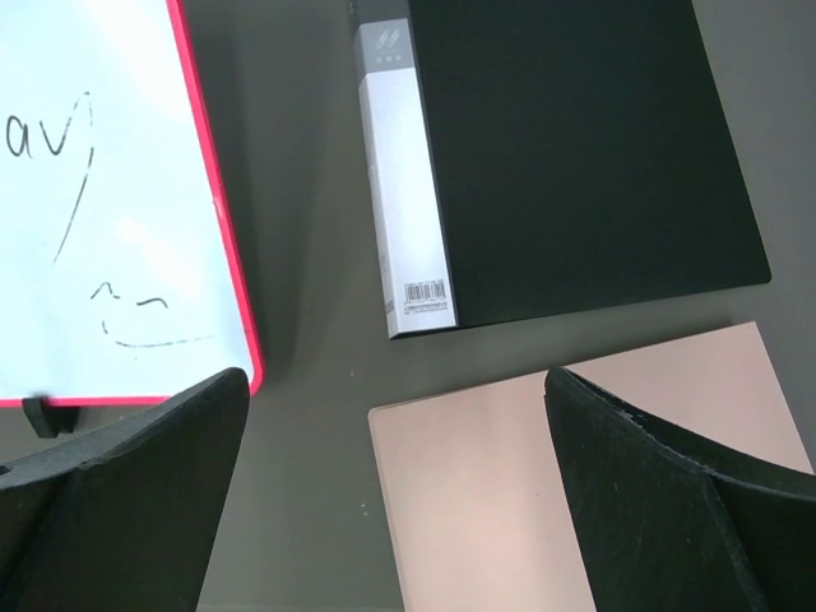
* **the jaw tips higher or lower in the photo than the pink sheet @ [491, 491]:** Higher.
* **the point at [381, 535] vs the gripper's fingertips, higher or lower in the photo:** Lower.
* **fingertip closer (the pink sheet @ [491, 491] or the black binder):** The pink sheet.
